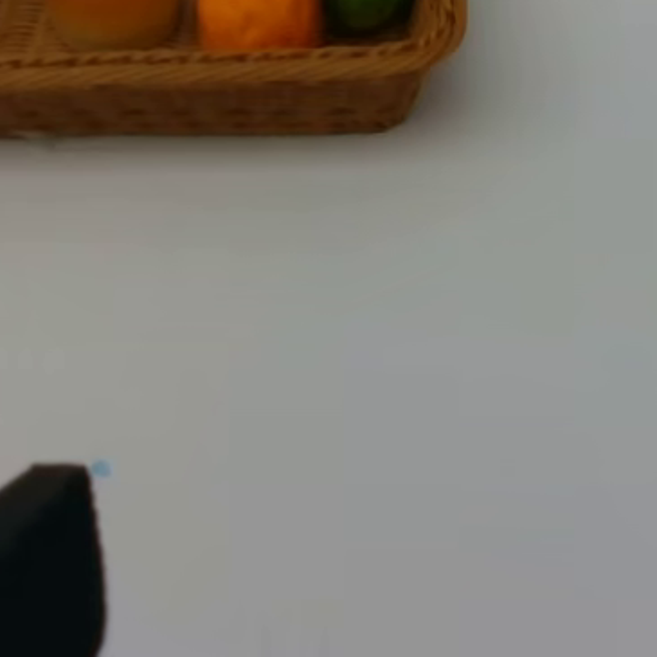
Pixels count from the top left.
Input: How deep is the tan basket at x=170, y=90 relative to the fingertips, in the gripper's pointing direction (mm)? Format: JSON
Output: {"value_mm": 381}
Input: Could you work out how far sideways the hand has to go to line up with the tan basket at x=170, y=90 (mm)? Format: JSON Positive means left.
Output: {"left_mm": 133}
